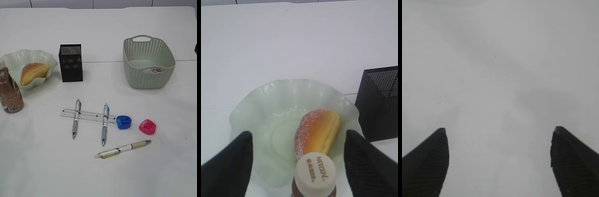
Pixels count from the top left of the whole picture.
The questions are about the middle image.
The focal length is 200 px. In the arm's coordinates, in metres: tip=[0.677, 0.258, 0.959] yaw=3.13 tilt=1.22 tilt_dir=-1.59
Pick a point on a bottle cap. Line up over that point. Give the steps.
Bottle cap: pixel (316, 170)
Spot straight below the gripper: (296, 181)
Offset right in the picture: about 0.015 m
Offset up in the picture: about 0.007 m
Picture right, in the arm's axes = (cos(yaw), sin(yaw)) = (cos(3.13), sin(3.13)) = (-1.000, 0.012)
Picture up, in the arm's axes = (-sin(yaw), cos(yaw)) = (-0.012, -1.000)
Move = offset right * picture right + offset up * picture up = 0.015 * (-1.000, 0.012) + 0.007 * (-0.012, -1.000) = (-0.015, -0.007) m
Target = tip + move = (0.677, 0.258) + (-0.015, -0.007) = (0.662, 0.251) m
Length of the move = sqrt((-0.015)^2 + (-0.007)^2) = 0.017 m
Lined up to begin with (within 0.02 m)? 0.017 < 0.02, so yes
